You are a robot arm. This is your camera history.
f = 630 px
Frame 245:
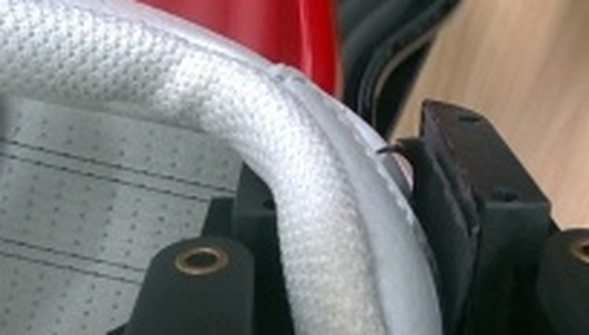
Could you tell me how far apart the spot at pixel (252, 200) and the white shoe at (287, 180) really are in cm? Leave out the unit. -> 0.7
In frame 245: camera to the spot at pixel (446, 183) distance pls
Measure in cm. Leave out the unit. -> 9.4
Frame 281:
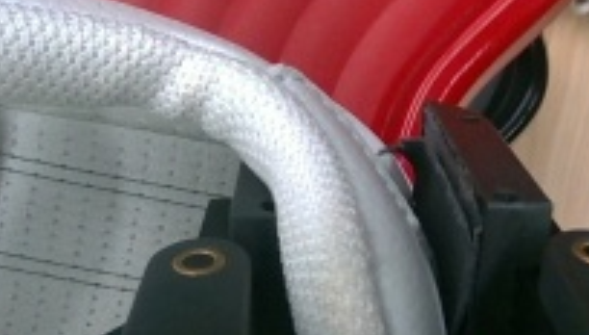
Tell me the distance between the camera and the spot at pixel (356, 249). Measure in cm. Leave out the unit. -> 8.0
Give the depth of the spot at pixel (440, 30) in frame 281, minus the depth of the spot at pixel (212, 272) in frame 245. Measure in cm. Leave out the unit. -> 11.7
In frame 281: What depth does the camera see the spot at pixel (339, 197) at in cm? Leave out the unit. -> 8.4
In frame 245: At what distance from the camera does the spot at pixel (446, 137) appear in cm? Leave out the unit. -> 9.9
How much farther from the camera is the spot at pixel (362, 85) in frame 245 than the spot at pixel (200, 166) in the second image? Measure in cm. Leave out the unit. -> 28.3
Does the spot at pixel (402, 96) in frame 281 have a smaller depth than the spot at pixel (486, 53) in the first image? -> yes
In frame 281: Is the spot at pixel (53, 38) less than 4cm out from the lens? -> no
